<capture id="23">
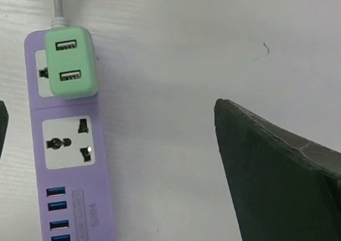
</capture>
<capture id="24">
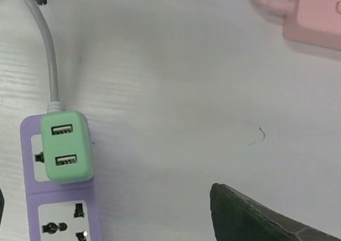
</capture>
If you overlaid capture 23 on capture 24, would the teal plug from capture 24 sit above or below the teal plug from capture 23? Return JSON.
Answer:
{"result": "below"}
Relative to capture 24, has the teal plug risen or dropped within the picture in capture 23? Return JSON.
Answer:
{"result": "risen"}
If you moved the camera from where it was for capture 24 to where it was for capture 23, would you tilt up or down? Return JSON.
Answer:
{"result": "down"}
